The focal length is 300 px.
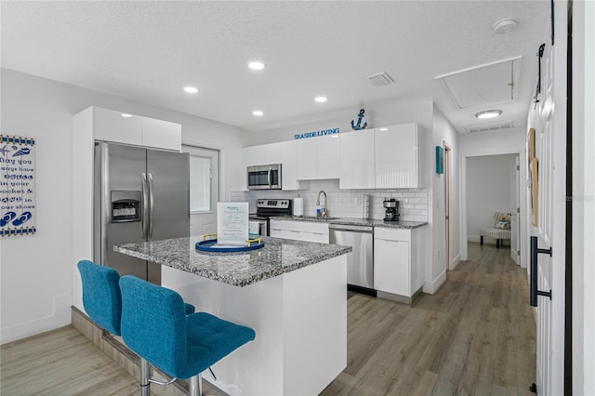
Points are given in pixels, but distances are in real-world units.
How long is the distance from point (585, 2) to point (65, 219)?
400cm

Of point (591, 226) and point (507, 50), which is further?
point (507, 50)

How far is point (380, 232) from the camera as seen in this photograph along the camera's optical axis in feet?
12.0

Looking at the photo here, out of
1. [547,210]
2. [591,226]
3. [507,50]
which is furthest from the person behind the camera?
[507,50]

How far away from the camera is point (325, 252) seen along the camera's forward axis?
1785 mm

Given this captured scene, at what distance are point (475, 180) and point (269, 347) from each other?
847 cm

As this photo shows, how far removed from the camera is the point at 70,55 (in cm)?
255

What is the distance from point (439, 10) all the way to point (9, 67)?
3711mm

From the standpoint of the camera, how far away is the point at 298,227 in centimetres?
445

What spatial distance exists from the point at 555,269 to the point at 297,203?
13.2 ft

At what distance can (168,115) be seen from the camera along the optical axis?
4.18 metres

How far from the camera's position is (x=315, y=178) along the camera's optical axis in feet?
15.0

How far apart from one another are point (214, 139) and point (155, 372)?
3628 millimetres

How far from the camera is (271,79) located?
315 cm

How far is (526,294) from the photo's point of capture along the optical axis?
385 centimetres

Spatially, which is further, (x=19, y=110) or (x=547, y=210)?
(x=19, y=110)

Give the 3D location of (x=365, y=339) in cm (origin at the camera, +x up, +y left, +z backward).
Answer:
(-128, -62, -268)

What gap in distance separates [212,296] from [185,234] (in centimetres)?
183

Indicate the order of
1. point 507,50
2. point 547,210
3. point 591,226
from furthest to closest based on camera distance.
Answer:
1. point 507,50
2. point 547,210
3. point 591,226

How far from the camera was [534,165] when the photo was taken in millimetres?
2150

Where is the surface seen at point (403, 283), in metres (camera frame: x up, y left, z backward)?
(-1.00, -1.25, -3.49)

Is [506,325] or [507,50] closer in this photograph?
[507,50]

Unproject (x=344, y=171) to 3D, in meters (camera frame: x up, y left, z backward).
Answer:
(0.38, -0.67, -4.24)
